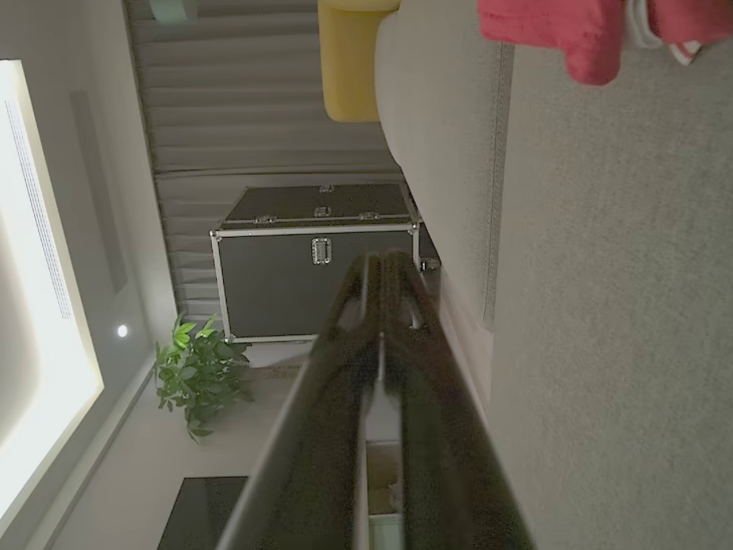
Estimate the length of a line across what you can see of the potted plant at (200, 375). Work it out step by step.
Physical size ≈ 62.2 cm
Edge pixels: (168, 343), (231, 406)
Size in the image = √((231 − 168)² + (406 − 343)²) = 89 px
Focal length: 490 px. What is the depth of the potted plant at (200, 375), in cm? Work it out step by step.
Distance = focal length × physical size / size in the image = 490 × 62.2 / 89 = 342.4 cm
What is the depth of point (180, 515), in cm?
263.5
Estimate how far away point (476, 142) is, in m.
0.594
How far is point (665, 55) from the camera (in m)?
0.176
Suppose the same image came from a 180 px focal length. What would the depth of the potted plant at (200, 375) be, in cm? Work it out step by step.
Distance = focal length × physical size / size in the image = 180 × 62.2 / 89 = 125.8 cm
